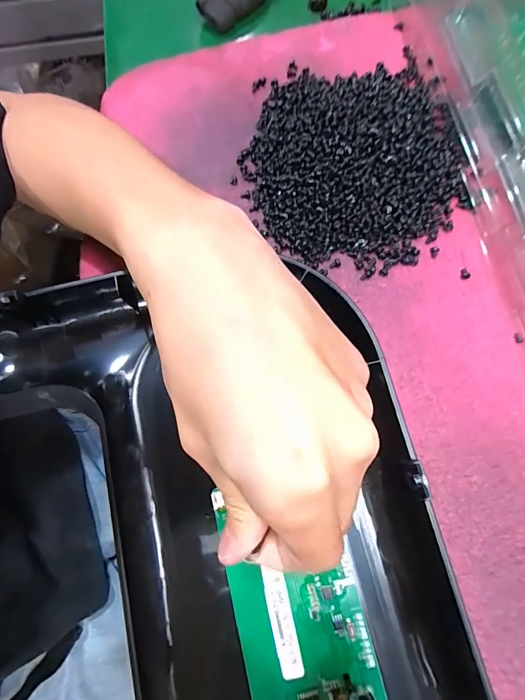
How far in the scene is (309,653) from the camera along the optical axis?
19.7cm

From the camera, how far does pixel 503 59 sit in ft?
0.762

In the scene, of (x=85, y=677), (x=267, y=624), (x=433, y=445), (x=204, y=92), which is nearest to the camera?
(x=267, y=624)

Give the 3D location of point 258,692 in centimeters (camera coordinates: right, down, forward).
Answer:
(-0.3, 15.9, 19.6)

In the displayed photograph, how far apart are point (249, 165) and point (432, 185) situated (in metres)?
0.115

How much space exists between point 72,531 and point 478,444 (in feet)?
1.137

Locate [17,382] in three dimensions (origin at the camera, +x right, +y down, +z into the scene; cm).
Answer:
(-13.5, 1.7, 20.7)

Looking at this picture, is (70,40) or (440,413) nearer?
(440,413)

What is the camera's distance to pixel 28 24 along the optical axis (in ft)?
1.093

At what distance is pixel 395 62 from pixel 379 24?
0.036 metres

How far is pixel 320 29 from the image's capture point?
0.261 meters

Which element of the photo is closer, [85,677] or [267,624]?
[267,624]

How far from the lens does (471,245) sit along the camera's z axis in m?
0.244

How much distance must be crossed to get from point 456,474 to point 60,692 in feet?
1.229

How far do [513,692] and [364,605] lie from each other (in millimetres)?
80

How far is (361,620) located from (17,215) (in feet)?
1.005

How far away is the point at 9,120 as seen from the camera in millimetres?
216

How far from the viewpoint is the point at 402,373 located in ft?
0.752

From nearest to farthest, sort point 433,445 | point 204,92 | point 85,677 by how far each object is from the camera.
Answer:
point 433,445, point 204,92, point 85,677

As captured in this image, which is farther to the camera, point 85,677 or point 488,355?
point 85,677

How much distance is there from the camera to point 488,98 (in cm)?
22.8

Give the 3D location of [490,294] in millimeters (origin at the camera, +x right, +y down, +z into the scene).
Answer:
(135, -34, 240)

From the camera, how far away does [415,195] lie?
0.240 m
